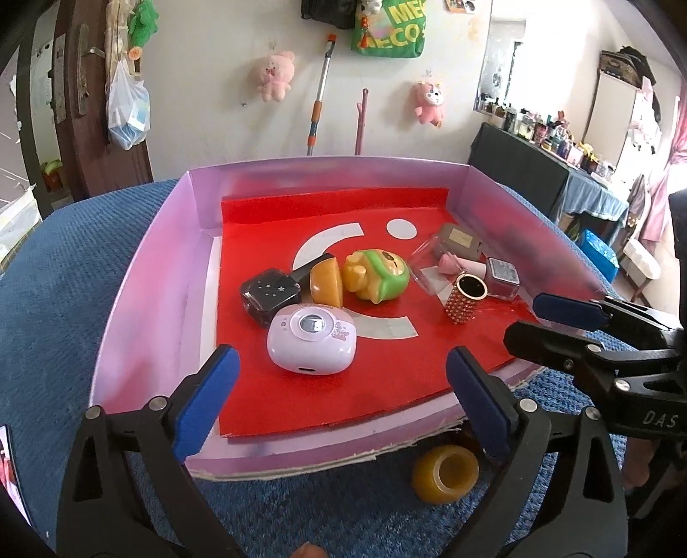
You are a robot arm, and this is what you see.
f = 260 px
Give an estimate of the distance between the spot at <149, 336> and the spot at <478, 69>.
A) 284.8 cm
B) 172.2 cm
C) 470.8 cm
D) 778.4 cm
B
Find the distance between the spot at <454, 400> and the camera.
A) 8.0 cm
B) 14.3 cm
B
Which of the spot at <141, 225> and the spot at <184, 155> is the camera farther from?
A) the spot at <141, 225>
B) the spot at <184, 155>
B
Looking at this photo, what's the depth of the spot at <393, 477>?
A) 10.9 cm
B) 17.0 cm
C) 7.0 cm
A
Compare the spot at <369, 244> with the spot at <149, 336>: which one is closer to the camera?
A) the spot at <149, 336>
B) the spot at <369, 244>
A
Depth of the spot at <478, 69> from the viewer?
A) 100.1 cm
B) 54.9 cm
C) 182.3 cm
A
